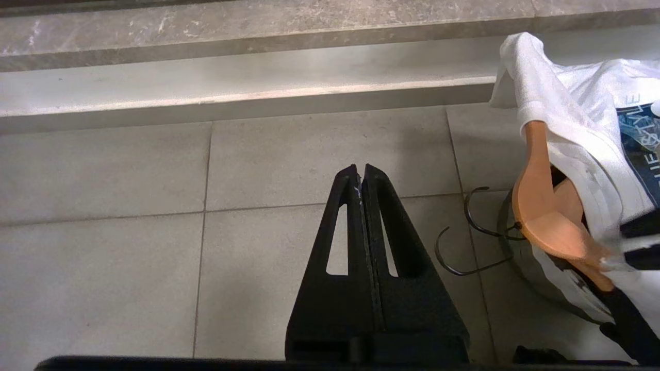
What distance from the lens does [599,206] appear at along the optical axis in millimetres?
361

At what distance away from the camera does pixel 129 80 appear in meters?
0.71

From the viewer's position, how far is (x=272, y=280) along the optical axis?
70.8 cm

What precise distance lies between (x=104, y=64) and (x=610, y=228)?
31.72 inches

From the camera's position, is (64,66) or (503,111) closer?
(64,66)

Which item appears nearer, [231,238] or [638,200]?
[638,200]

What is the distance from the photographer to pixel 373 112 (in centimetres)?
82.3

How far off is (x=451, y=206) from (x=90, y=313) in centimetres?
79.7

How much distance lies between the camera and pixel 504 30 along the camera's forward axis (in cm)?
59.5

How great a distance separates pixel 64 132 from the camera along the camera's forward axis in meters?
0.84

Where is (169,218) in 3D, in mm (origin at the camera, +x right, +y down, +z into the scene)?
(-358, 70, 761)

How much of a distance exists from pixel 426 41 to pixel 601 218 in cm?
42.9

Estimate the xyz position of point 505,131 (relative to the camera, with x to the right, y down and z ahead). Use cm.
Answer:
(41.6, -13.3, 79.0)

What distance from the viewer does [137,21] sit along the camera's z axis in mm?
603

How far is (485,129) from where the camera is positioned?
0.79 meters

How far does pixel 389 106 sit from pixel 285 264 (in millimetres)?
442

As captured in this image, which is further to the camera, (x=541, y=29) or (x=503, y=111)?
(x=503, y=111)

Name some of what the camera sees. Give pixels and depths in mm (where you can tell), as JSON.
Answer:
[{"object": "laundry basket", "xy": [536, 279], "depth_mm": 682}, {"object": "hanger", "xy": [546, 216]}]
